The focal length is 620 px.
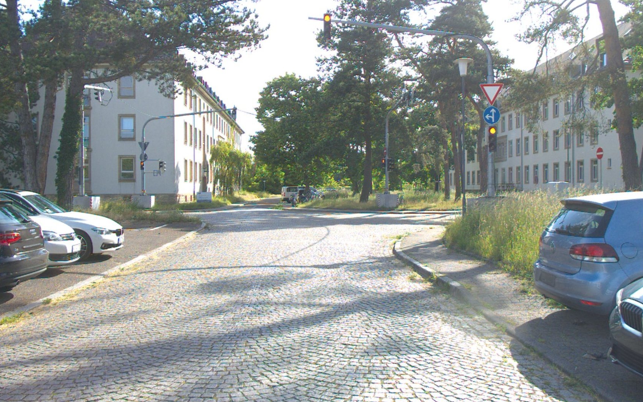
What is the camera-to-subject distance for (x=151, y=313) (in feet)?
25.2

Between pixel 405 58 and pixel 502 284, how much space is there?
36.6 meters

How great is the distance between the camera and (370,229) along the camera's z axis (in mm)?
23756

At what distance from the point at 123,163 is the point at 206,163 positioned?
16.7 m

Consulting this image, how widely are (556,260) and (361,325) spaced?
242cm

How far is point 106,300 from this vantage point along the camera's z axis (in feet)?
28.4

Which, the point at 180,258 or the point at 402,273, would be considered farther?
the point at 180,258

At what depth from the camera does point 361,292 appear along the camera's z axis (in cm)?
930

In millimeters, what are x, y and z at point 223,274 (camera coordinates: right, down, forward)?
(-1762, 1258, 11092)

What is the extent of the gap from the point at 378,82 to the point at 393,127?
498cm

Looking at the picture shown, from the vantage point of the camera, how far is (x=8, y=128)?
49.1m

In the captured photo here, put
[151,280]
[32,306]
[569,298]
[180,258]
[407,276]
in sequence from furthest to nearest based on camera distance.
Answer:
[180,258] > [407,276] > [151,280] > [32,306] > [569,298]

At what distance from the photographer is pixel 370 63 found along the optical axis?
4579 cm

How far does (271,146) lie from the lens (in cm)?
6282

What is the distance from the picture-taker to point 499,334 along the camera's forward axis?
6848 mm

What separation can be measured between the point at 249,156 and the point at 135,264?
60992 millimetres

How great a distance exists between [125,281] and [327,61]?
140 ft

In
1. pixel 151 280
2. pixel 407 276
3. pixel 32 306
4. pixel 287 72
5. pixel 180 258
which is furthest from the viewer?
pixel 287 72

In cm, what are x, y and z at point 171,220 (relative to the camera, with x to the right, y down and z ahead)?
(-641, 80, 2614)

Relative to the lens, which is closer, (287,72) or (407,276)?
(407,276)

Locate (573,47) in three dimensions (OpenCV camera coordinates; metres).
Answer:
(10.85, -6.33, 26.54)

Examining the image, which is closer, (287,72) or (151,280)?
(151,280)

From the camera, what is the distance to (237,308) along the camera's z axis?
26.2 feet
